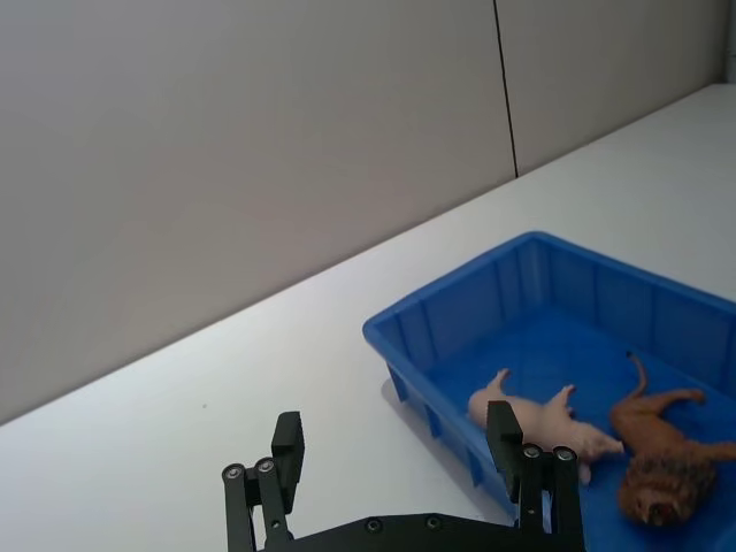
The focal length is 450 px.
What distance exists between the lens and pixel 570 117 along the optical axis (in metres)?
0.678

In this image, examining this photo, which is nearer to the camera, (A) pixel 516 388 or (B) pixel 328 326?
(A) pixel 516 388

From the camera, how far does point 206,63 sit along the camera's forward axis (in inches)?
17.86

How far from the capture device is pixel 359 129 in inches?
21.55

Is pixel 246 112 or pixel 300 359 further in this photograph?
pixel 246 112

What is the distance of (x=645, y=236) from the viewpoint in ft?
1.500

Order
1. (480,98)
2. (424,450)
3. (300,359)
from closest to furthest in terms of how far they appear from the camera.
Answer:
(424,450) → (300,359) → (480,98)

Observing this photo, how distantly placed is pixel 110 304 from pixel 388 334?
13.10 inches

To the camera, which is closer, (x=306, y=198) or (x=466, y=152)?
(x=306, y=198)

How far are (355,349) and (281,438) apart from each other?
26.6 centimetres

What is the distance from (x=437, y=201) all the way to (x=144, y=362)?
0.421m

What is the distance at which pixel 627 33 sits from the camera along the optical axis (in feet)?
2.174

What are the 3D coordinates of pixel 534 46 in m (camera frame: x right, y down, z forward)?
(0.222, -0.301, 0.608)

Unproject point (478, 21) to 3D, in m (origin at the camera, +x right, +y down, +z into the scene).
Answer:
(0.137, -0.310, 0.563)

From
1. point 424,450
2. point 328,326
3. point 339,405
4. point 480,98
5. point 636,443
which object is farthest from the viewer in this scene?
point 480,98

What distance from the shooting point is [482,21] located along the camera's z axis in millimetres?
565

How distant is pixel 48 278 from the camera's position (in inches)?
18.02

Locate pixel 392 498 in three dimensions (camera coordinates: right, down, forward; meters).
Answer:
(0.015, 0.149, 0.294)

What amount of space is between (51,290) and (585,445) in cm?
50.2

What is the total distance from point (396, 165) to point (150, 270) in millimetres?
320

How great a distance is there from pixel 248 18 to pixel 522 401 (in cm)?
43.7

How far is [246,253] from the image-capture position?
0.540 meters

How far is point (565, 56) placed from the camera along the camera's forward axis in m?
0.634
